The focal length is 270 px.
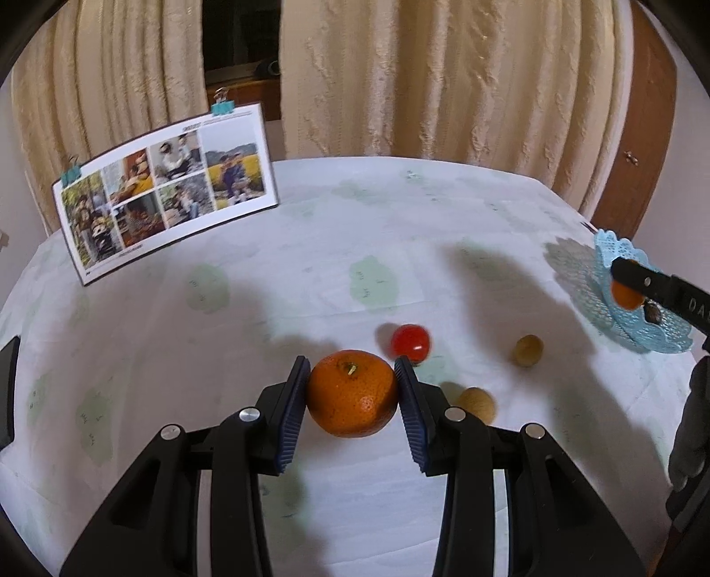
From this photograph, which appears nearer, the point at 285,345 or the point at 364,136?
the point at 285,345

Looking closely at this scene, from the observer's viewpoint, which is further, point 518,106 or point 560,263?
point 518,106

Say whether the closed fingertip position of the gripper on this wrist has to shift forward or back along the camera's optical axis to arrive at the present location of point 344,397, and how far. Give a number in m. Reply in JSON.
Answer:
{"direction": "back", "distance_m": 0.036}

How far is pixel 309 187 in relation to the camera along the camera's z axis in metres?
0.37

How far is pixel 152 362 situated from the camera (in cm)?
17.0

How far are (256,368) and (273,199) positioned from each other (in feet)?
0.77

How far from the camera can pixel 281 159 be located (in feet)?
1.84

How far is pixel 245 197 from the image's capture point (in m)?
0.31

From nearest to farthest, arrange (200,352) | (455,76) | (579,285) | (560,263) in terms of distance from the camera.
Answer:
(200,352) < (579,285) < (560,263) < (455,76)

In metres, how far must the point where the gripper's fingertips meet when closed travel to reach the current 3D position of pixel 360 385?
0.03

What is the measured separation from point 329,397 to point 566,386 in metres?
0.20

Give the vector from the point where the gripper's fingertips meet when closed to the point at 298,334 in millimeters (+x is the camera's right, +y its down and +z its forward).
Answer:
(-40, -4, 69)

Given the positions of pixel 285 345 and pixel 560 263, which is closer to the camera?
pixel 285 345

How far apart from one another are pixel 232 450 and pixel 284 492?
0.10 m

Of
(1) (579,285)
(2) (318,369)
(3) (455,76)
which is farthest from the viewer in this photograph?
(3) (455,76)

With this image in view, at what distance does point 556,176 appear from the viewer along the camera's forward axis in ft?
2.41

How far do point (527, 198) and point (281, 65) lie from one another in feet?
1.78

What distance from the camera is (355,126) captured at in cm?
53.8

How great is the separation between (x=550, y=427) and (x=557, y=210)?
17.86 inches

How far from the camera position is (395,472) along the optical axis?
0.13 metres

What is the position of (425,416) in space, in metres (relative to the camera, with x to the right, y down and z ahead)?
(0.022, 0.038, 0.075)

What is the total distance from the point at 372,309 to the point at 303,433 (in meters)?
0.11

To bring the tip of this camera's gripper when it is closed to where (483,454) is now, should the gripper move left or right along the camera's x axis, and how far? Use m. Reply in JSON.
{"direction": "right", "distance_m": 0.034}

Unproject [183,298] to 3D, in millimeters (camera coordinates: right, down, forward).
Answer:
(-157, 5, 219)

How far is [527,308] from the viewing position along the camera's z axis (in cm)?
22.5

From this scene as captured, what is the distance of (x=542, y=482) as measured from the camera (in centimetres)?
4.2

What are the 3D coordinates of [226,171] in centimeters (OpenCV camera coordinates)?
(-15.3, -14.7, 28.2)
